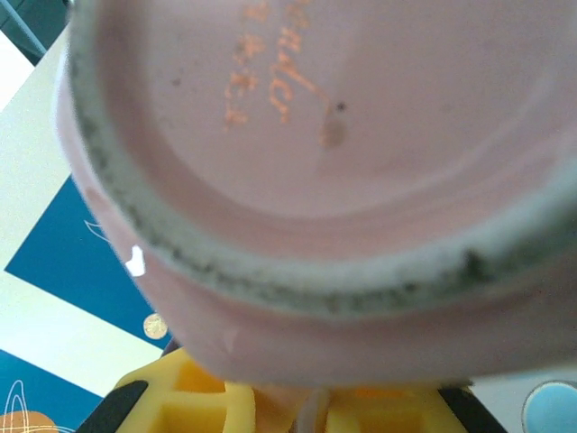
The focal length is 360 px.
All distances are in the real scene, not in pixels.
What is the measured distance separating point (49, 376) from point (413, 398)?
2.637 ft

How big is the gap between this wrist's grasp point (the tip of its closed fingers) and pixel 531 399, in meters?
0.288

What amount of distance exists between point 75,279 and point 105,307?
80 millimetres

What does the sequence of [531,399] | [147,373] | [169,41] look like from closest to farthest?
[169,41], [147,373], [531,399]

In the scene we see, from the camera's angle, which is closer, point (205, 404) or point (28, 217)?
point (205, 404)

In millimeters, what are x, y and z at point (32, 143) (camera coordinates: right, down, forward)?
(-524, -149, 721)

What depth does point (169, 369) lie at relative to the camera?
67mm

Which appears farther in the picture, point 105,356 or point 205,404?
point 105,356

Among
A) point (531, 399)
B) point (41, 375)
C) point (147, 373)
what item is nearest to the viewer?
point (147, 373)

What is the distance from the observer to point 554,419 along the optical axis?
25.8 centimetres

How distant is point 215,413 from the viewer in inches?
2.30

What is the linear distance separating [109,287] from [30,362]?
0.188m

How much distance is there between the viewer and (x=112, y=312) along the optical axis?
0.694 metres

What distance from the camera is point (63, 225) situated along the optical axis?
70.4 cm

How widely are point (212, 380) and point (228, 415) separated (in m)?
0.010

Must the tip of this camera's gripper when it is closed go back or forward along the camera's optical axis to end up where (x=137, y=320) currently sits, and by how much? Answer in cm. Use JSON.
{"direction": "forward", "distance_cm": 60.5}

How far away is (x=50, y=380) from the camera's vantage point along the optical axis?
655mm

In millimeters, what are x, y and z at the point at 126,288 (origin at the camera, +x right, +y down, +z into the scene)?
(-321, 143, 706)

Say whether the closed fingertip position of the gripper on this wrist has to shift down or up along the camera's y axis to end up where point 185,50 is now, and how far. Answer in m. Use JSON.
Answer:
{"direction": "up", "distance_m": 0.054}

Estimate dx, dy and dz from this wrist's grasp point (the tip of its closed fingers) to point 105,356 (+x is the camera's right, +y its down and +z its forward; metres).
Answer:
(-0.351, 0.237, 0.585)

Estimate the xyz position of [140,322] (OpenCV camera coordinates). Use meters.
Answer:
(-0.291, 0.210, 0.700)

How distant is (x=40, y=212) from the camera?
2.299 ft

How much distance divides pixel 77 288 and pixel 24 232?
0.152 metres

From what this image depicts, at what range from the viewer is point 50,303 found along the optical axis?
677 mm

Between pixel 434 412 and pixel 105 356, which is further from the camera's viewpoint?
pixel 105 356

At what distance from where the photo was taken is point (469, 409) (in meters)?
0.056

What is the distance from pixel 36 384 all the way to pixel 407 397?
814mm
